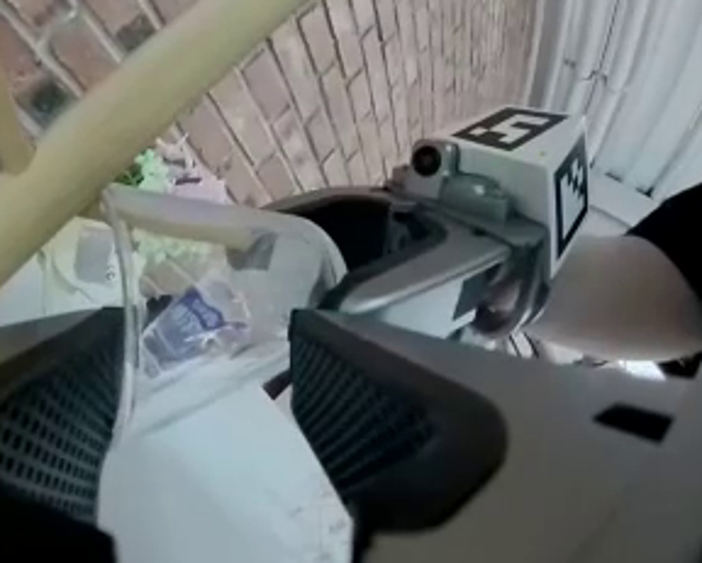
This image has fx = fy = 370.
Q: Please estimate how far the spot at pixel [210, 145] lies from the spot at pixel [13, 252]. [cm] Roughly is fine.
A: It comes to 44cm.
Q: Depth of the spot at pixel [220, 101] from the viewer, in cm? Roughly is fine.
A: It's about 42cm away.
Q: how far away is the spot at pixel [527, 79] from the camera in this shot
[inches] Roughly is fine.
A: Approximately 74in.
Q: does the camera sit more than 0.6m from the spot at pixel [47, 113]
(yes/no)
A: No
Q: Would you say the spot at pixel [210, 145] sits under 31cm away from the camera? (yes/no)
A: No
